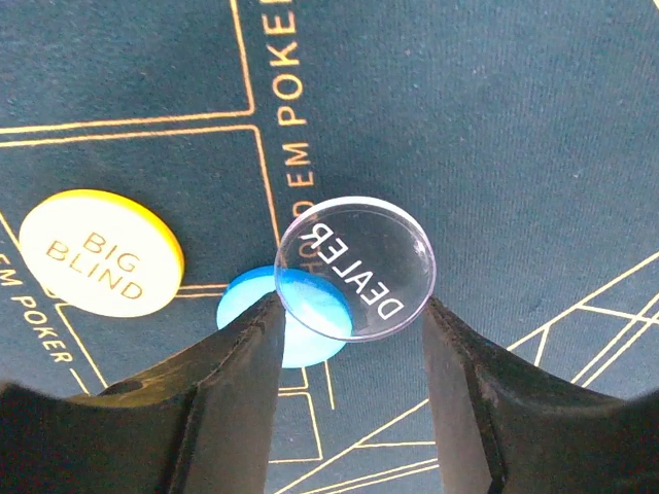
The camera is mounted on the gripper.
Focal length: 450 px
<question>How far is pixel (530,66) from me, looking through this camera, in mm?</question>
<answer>116mm</answer>
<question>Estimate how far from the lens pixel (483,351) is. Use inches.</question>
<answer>3.7in</answer>
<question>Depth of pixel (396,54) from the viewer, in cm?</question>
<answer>11.6cm</answer>
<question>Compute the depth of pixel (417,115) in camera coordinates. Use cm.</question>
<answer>12.5cm</answer>
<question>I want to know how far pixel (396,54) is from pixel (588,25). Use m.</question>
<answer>0.050m</answer>
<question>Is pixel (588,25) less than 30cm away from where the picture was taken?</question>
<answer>yes</answer>
